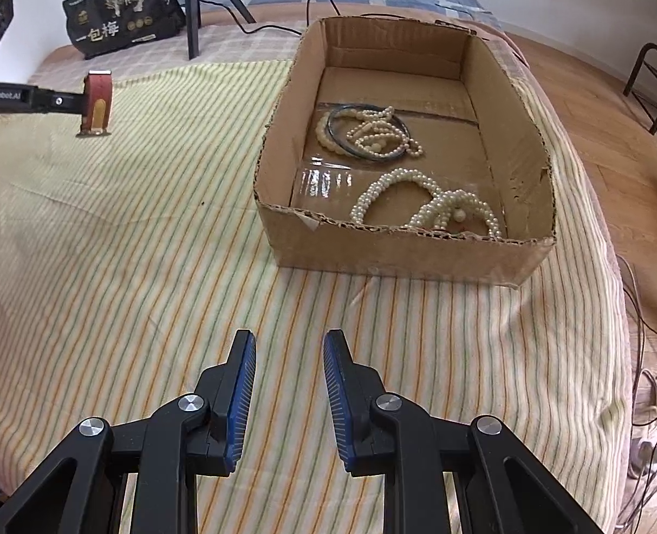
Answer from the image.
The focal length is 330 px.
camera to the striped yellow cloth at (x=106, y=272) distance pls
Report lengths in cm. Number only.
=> 20.7
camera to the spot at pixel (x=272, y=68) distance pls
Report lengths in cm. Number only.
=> 32.4
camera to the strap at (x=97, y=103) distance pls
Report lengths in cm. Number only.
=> 18.6
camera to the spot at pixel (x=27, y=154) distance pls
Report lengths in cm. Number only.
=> 28.6
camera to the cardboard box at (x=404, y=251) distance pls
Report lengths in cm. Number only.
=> 16.0
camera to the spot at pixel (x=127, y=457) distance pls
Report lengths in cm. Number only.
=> 5.8
